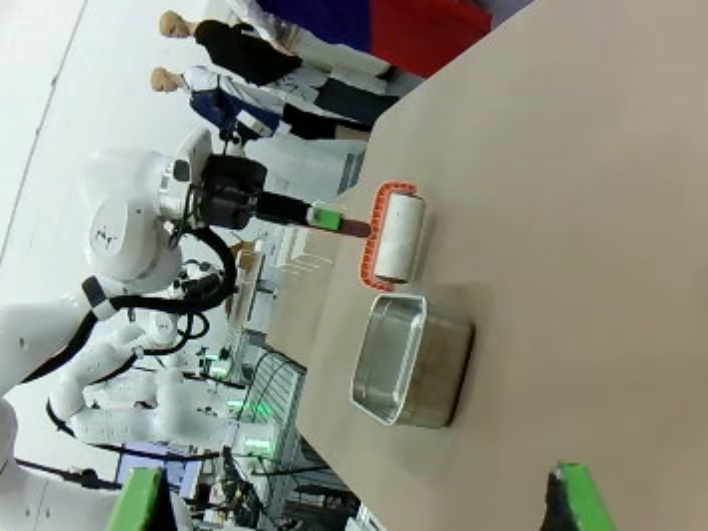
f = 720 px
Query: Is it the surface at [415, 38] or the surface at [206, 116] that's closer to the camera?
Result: the surface at [415, 38]
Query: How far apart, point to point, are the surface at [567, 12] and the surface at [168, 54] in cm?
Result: 415.6 centimeters
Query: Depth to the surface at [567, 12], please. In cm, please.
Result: 66.2 centimeters
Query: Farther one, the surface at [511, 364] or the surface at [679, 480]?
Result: the surface at [511, 364]
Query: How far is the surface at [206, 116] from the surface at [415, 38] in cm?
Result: 213.6 centimeters
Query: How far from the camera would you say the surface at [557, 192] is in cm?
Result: 59.2 centimeters
